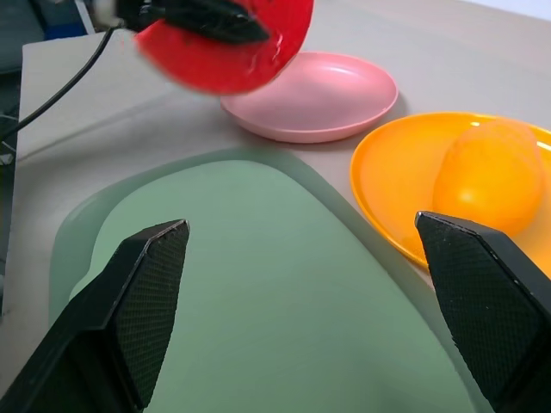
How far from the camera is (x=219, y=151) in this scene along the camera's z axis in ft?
1.05

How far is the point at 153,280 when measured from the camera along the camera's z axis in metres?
0.07

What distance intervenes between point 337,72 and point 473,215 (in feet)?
0.96

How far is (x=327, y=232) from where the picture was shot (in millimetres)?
238

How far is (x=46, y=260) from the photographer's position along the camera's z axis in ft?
0.79

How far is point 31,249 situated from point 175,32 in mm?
191

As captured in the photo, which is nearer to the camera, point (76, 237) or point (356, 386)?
point (356, 386)

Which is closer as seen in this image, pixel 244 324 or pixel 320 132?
pixel 244 324

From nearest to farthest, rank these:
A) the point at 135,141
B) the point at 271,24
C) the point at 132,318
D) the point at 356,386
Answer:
the point at 132,318 < the point at 356,386 < the point at 271,24 < the point at 135,141

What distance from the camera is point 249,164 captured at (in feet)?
0.98

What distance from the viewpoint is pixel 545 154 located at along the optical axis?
275mm

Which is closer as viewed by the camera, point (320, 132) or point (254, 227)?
point (254, 227)

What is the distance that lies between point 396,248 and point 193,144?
215 millimetres

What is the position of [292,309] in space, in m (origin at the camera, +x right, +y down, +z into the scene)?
(0.013, 0.061, 0.199)

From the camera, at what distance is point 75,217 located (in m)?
0.27

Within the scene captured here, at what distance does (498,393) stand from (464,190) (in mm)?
158

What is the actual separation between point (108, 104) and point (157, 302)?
402 mm

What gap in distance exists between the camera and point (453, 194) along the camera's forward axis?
20.4 cm

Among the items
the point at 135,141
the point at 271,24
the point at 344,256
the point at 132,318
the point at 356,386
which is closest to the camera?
the point at 132,318

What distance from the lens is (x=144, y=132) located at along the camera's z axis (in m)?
0.36

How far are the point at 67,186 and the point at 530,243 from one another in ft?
1.20

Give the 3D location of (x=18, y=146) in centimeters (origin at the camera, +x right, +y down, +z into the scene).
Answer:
(-26.6, -6.3, 35.4)

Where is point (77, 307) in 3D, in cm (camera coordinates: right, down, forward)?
(-3.4, 1.8, 6.0)
